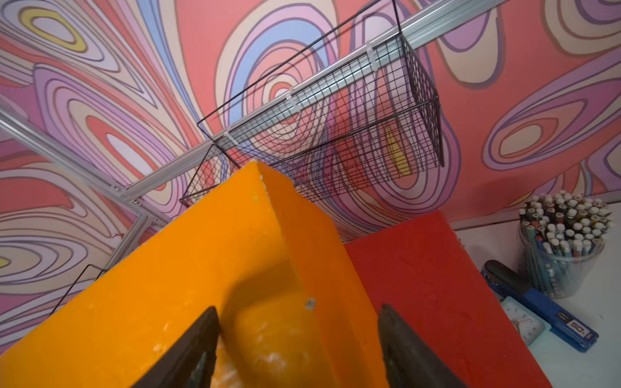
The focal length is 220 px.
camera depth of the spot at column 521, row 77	0.33 m.
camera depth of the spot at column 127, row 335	0.12 m.
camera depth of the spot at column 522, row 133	0.39 m.
